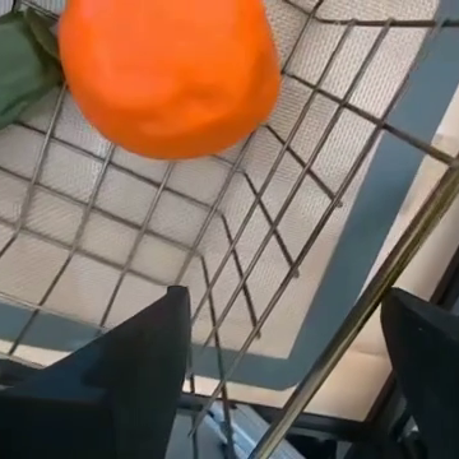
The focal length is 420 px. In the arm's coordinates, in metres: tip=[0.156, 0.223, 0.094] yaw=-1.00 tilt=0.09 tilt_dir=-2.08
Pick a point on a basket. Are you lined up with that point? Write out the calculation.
Basket: pixel (40, 235)
Where the gripper would land: (267, 180)
Offset right in the picture: about -0.118 m
Offset up in the picture: about -0.028 m
Picture right, in the arm's axes = (cos(yaw), sin(yaw)) = (cos(-1.00), sin(-1.00)) = (0.540, -0.841)
Picture up, in the arm's axes = (-sin(yaw), cos(yaw)) = (0.841, 0.540)
Move = offset right * picture right + offset up * picture up = -0.118 * (0.540, -0.841) + (-0.028) * (0.841, 0.540) = (-0.087, 0.084) m
Goal = tip + move = (0.156, 0.223) + (-0.087, 0.084) = (0.069, 0.307) m
Distance to move = sqrt((-0.087)^2 + 0.084^2) = 0.121 m
Lined up (within 0.02 m)? 0.121 >= 0.02, so no
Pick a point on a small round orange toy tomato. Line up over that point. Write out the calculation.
Small round orange toy tomato: pixel (170, 61)
Where the gripper would land: (267, 180)
Offset right in the picture: about -0.034 m
Offset up in the picture: about 0.058 m
Picture right, in the arm's axes = (cos(yaw), sin(yaw)) = (cos(-1.00), sin(-1.00)) = (0.540, -0.841)
Picture up, in the arm's axes = (-sin(yaw), cos(yaw)) = (0.841, 0.540)
Move = offset right * picture right + offset up * picture up = -0.034 * (0.540, -0.841) + 0.058 * (0.841, 0.540) = (0.030, 0.060) m
Goal = tip + move = (0.156, 0.223) + (0.030, 0.060) = (0.186, 0.283) m
Distance to move = sqrt(0.030^2 + 0.060^2) = 0.067 m
Lined up before the move (within 0.02 m)? 0.067 >= 0.02, so no
